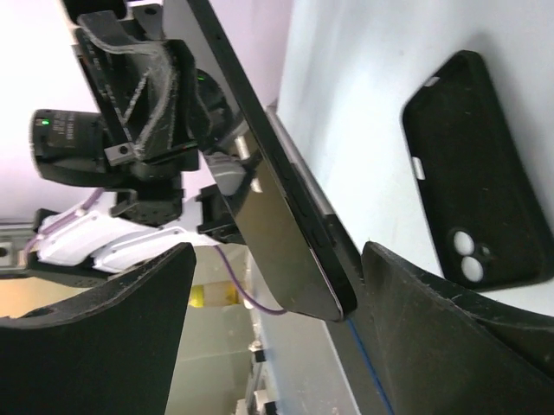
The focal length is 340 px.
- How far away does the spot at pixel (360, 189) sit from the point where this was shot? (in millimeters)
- 368 millimeters.
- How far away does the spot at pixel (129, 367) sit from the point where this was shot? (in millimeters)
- 84 millimeters.
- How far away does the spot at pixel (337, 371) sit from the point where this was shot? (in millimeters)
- 431 millimeters.
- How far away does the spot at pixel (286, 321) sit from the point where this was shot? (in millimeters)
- 648 millimeters.
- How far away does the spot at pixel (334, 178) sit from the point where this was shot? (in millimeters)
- 430 millimeters.
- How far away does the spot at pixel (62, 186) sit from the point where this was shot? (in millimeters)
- 722 millimeters.
